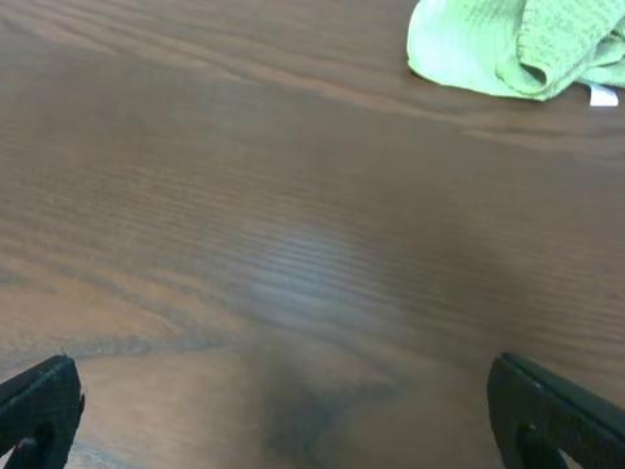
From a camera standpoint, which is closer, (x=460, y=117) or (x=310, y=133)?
(x=310, y=133)

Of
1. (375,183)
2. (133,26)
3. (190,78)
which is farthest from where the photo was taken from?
(133,26)

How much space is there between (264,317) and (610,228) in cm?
21.5

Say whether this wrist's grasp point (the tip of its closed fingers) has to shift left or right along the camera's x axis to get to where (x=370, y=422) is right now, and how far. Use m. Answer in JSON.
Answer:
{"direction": "right", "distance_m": 0.033}

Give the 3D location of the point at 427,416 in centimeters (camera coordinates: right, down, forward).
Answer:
(5.0, 8.0, 19.1)

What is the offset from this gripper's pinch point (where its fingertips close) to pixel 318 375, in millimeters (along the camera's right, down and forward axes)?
(10, 30, 99)

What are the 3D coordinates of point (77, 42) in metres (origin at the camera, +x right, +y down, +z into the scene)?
(-0.172, -0.140, 0.292)

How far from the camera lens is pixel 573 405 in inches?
2.89

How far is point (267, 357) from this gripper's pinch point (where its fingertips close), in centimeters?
10.3

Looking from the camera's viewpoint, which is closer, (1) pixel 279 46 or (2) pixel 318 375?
(2) pixel 318 375

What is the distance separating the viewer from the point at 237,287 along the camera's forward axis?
0.210m

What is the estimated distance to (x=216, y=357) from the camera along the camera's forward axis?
0.625ft

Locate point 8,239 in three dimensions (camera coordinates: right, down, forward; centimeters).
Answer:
(-15.7, 0.2, 20.5)

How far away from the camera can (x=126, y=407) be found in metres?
0.173

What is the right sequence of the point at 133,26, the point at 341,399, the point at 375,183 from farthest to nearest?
the point at 133,26
the point at 375,183
the point at 341,399

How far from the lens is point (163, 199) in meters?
0.231

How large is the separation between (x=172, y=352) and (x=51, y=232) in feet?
0.309

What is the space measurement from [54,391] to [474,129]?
291 millimetres

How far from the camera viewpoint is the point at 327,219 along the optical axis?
0.240 meters

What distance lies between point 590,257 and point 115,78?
12.51 inches

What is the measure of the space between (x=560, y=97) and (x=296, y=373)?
29.1 cm

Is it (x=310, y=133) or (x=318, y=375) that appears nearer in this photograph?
(x=318, y=375)

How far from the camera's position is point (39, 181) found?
22.5 centimetres

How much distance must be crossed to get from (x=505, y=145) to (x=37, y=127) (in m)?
0.304

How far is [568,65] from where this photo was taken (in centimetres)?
29.7

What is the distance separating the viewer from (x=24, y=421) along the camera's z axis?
72 millimetres

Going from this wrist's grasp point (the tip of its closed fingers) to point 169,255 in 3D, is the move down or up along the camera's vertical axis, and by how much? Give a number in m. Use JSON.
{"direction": "up", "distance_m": 0.023}
